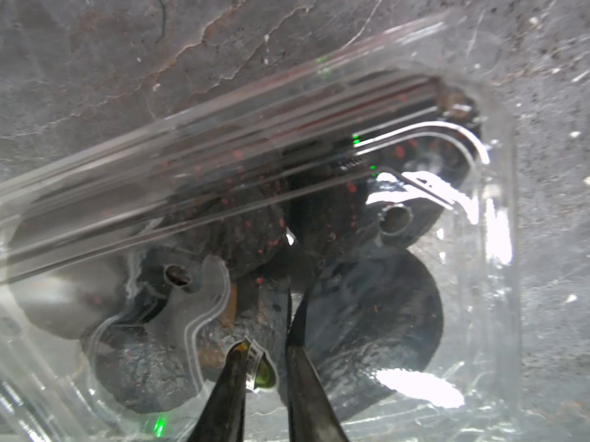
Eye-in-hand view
The z-distance from the camera to the surface at (198, 12) is 123 mm.
Of the surface at (296, 414) and the surface at (567, 28), nearest the camera position is the surface at (296, 414).
The camera sees the surface at (517, 121) at a depth of 146 mm.
The depth of the surface at (308, 366) is 85 mm.
Seen from the camera, the surface at (231, 91) lies at a depth of 135 mm.
Judging by eye, the surface at (363, 5) is 125 mm from the camera.
